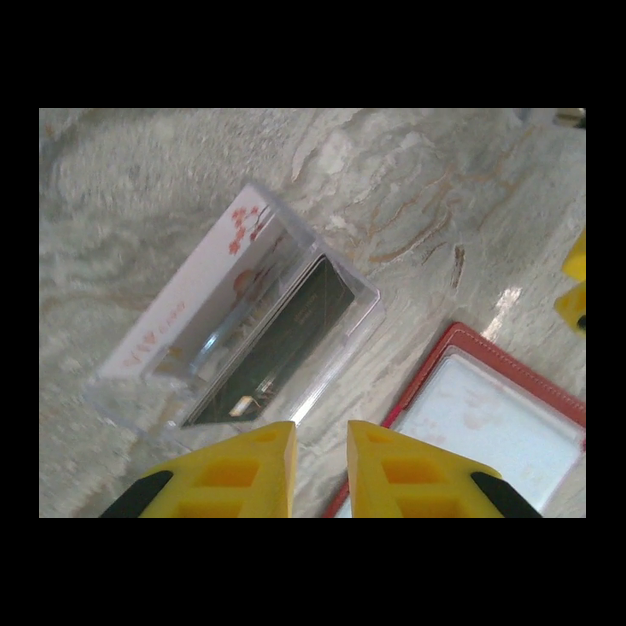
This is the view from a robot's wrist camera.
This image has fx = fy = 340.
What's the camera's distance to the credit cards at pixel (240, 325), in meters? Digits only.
0.184
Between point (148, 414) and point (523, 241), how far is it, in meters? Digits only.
0.232
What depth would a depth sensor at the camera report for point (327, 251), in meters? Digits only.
0.134
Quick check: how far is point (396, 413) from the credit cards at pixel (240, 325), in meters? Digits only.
0.099
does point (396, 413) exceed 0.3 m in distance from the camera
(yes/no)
no
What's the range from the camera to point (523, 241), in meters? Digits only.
0.188
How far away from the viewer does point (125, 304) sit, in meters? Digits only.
0.182
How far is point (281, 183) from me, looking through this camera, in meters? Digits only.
0.182
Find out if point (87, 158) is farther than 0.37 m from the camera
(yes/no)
no
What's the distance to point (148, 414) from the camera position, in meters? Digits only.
0.185
